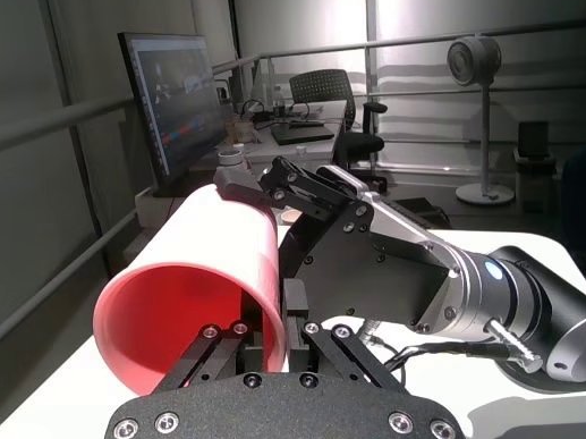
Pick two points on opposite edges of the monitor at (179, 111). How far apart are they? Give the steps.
Actual size: about 36.4 cm
Edge pixels: (160, 35), (193, 163)
Size in pixels = sqrt((193 - 160)^2 + (163 - 35)^2) = 132 px
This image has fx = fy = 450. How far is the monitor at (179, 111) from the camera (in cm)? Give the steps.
Depth = focal length * actual size / size in pixels = 450 * 36.4 / 132 = 124.1 cm
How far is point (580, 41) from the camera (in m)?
2.677
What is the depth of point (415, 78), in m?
3.067
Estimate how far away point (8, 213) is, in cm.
110.7
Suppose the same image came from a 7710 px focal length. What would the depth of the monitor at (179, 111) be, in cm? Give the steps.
Depth = focal length * actual size / size in pixels = 7710 * 36.4 / 132 = 2126.1 cm
